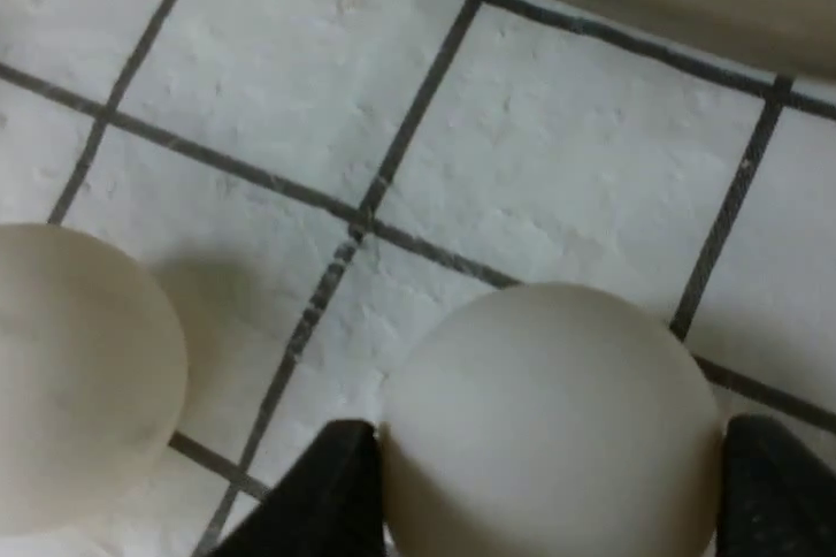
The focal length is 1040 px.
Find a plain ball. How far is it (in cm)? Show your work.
Position in the image: (551, 429)
Opposite edges: (384, 454), (719, 454)
Size in pixels = 719 - 384 = 335 px
Real size ≈ 3.5 cm
Distance = focal length · real size / size in pixels = 1040 · 3.5 / 335 = 10.9 cm
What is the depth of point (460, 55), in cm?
15.8
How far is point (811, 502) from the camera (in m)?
0.093
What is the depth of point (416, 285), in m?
0.149
